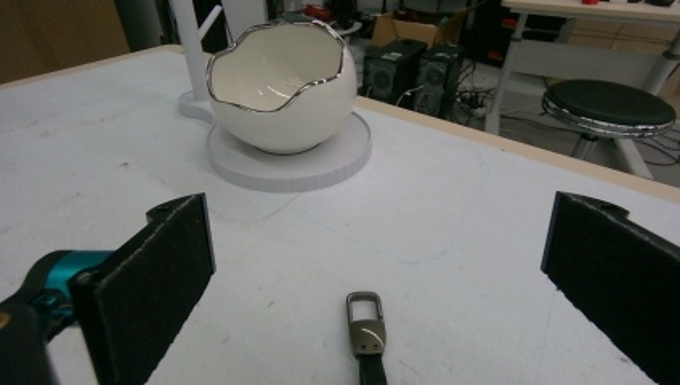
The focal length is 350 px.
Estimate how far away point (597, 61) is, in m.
1.601
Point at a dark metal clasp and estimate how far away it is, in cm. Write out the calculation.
Location: (366, 329)
Edge pixels: (348, 325), (382, 321)
Span in the image = √((382 − 348)² + (325 − 321)²) = 34 px
True span ≈ 1.9 cm
Depth = focal length × true span ÷ span in the image = 350 × 1.9 ÷ 34 = 19.6 cm
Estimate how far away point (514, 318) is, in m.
0.213
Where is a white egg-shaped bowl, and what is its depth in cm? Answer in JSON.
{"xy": [281, 77], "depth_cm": 36.2}
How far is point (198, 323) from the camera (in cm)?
20.4
